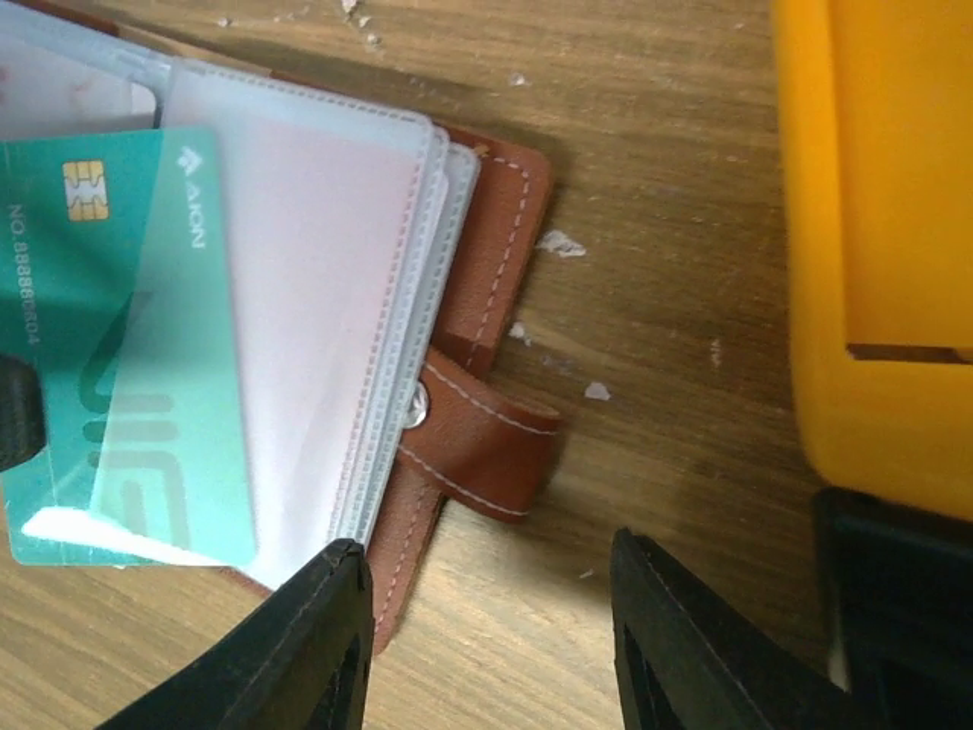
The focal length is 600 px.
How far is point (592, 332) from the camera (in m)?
0.105
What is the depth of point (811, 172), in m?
0.064
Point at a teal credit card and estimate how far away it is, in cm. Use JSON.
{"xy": [116, 307], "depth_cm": 11.5}
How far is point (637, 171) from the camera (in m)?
0.100
